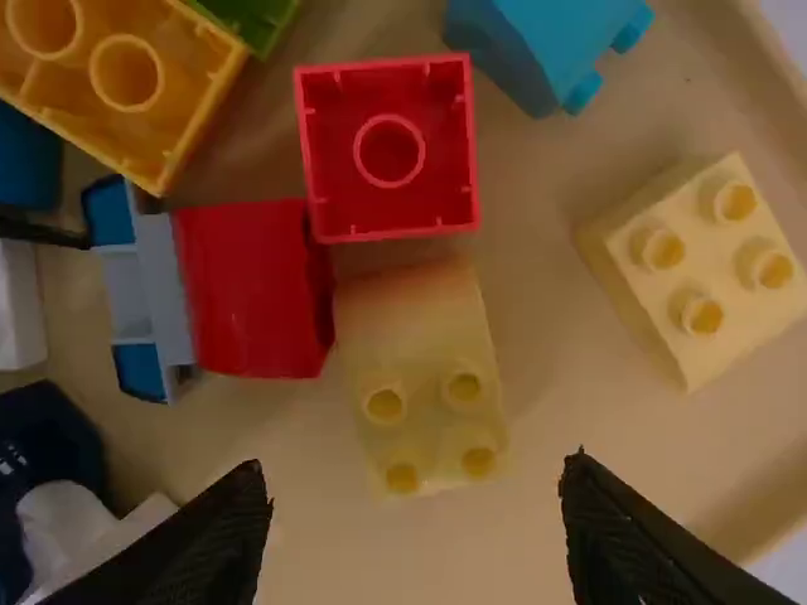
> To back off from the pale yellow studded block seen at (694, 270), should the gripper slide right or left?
left
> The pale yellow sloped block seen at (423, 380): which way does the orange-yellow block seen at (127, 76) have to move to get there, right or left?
right
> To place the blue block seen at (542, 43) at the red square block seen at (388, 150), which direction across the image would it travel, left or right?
left
